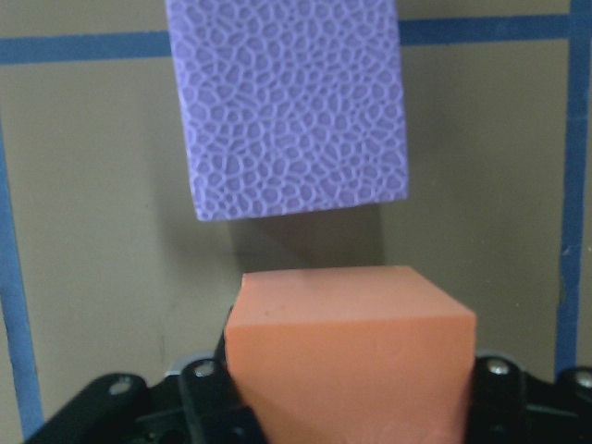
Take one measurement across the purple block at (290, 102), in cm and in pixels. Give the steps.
Physical size ≈ 5.7 cm
Opposite edges: (181, 111), (402, 94)
Apparent size = √((402 - 181)² + (111 - 94)²) = 222 px
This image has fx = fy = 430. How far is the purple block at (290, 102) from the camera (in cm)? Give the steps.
Depth = focal length × physical size / apparent size = 430 × 5.7 / 222 = 11.0 cm
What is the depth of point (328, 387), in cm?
10.9
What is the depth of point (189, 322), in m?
0.186
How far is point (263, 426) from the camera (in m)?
0.080
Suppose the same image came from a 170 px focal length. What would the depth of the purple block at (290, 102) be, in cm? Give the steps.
Depth = focal length × physical size / apparent size = 170 × 5.7 / 222 = 4.4 cm
